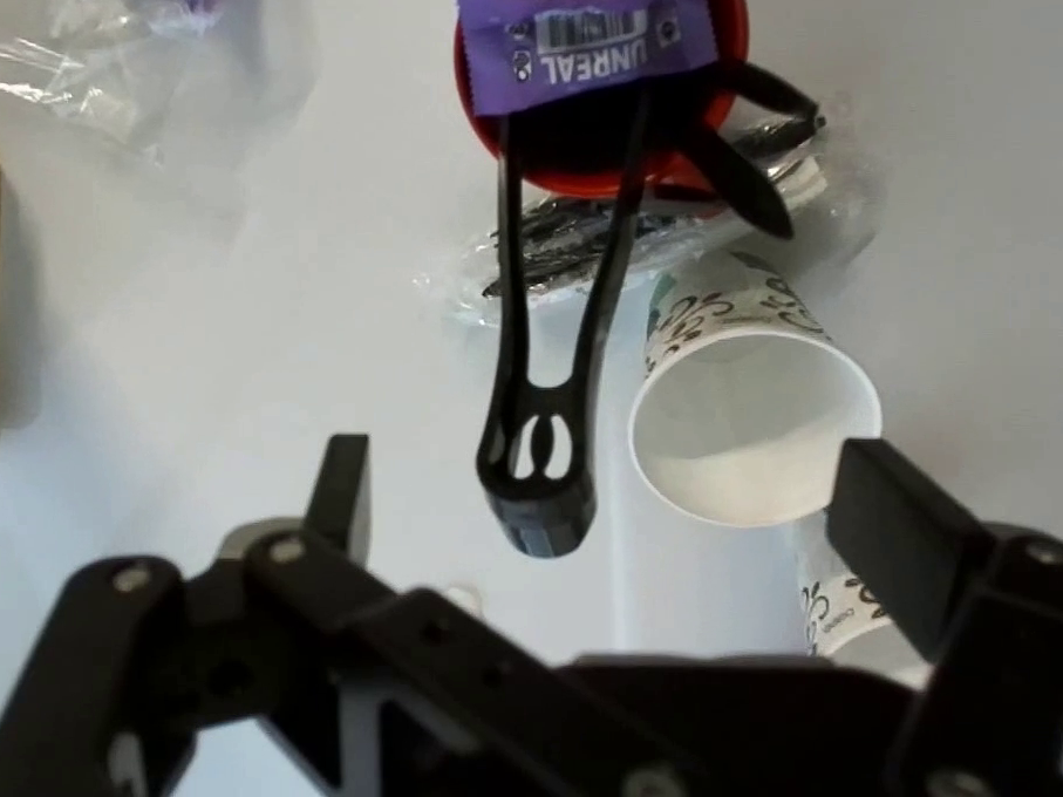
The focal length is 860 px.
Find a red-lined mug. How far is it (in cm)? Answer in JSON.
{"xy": [672, 171], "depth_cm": 27.6}
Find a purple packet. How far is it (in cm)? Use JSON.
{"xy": [584, 21], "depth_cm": 24.9}
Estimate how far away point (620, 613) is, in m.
0.527
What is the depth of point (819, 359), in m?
0.306
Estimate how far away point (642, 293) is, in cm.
41.1
